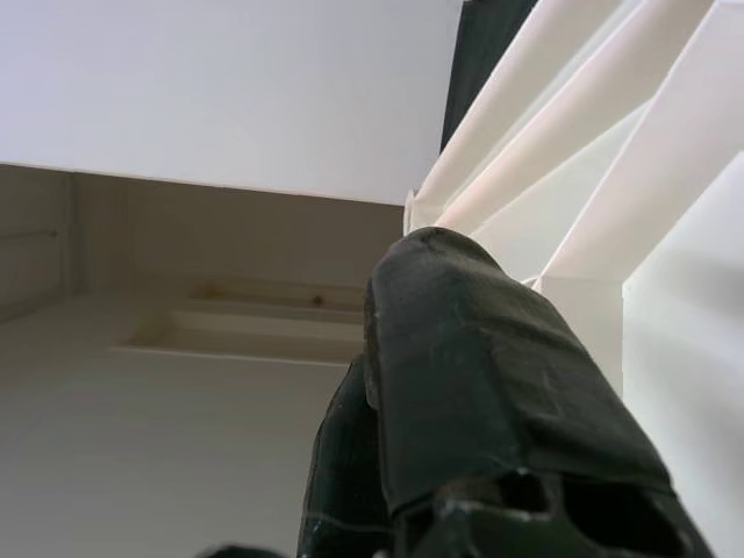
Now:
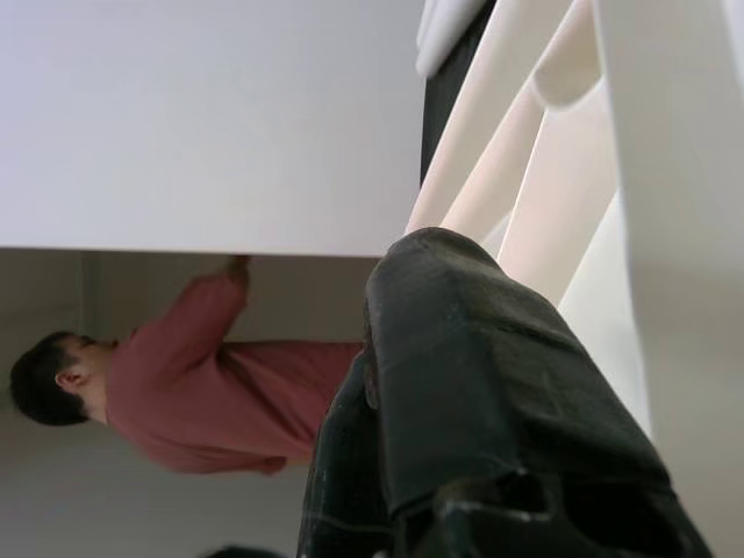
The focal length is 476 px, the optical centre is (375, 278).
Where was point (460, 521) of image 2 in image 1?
on the gripper
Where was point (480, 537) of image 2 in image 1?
on the gripper
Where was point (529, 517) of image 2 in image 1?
on the gripper
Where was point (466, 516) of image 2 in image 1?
on the gripper
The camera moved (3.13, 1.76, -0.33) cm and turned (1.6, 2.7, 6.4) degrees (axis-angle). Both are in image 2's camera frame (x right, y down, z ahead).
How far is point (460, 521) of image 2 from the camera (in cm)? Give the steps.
Match in image 1: it moves with the camera, so can't triangulate
Depth by eye ≈ 5.2 cm
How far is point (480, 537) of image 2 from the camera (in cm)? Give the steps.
Match in image 1: it moves with the camera, so can't triangulate
Depth by eye ≈ 4.9 cm
